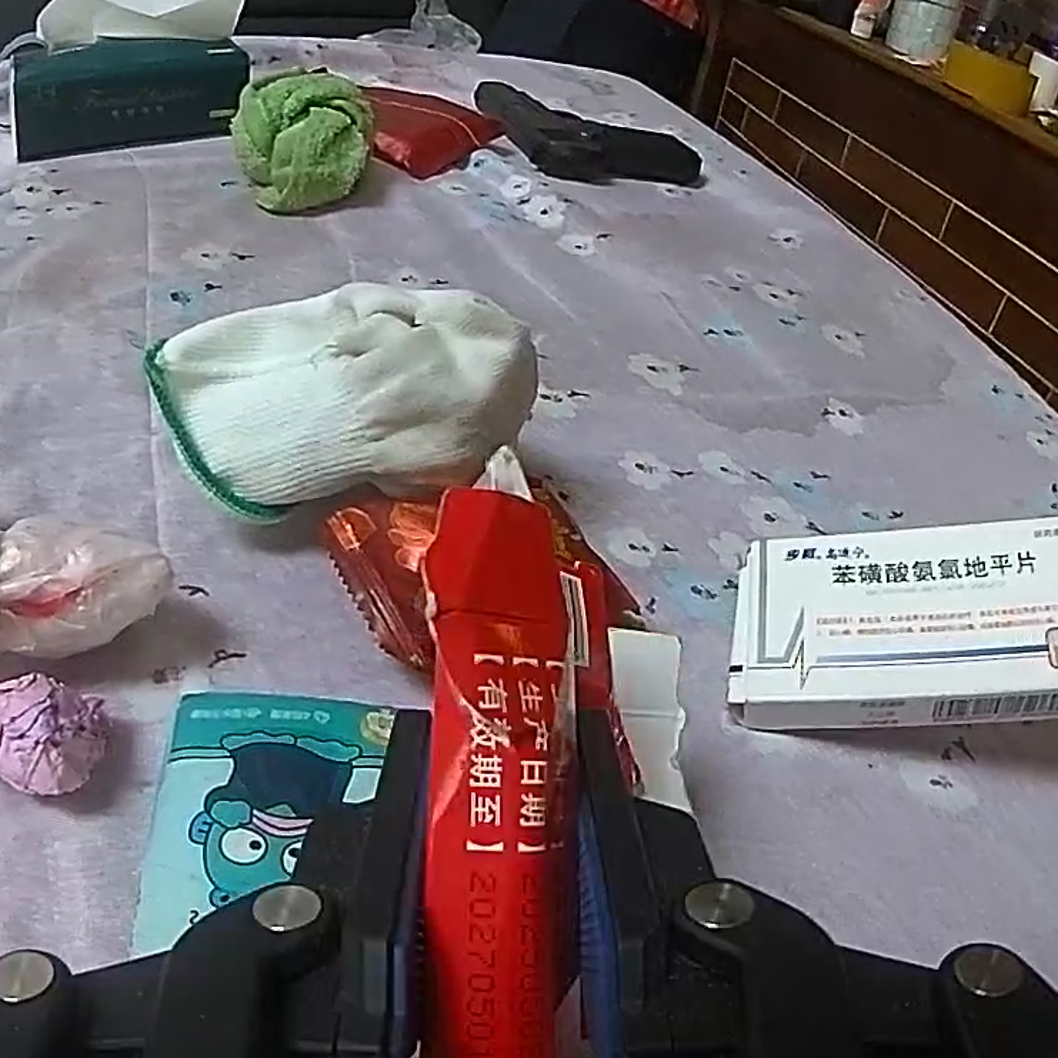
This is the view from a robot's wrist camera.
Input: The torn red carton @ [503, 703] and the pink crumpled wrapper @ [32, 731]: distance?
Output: roughly 11.2 cm
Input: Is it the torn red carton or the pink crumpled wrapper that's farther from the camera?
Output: the pink crumpled wrapper
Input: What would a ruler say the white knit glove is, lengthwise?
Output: roughly 10.0 cm
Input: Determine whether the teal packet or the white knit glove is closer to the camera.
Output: the teal packet
